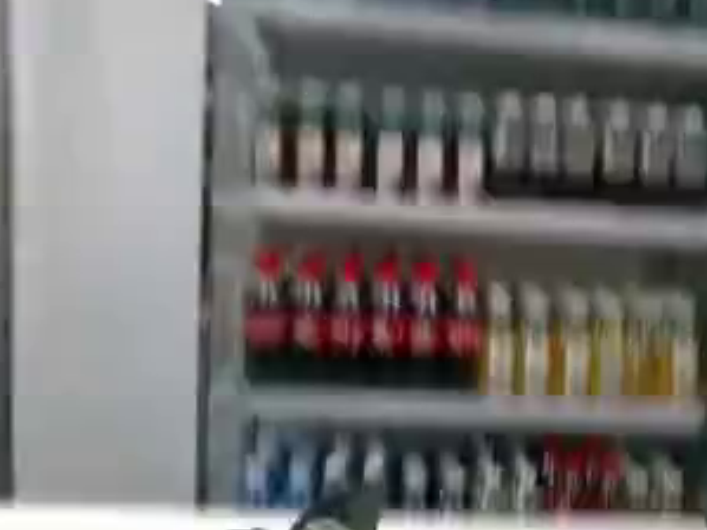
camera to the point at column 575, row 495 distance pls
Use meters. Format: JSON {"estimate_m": 1.42}
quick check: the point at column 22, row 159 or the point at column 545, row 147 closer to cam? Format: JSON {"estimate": "point at column 545, row 147"}
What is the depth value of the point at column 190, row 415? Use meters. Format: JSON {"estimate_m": 2.06}
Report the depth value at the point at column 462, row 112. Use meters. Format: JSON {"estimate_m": 1.47}
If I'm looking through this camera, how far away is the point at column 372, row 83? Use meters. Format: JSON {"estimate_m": 1.75}
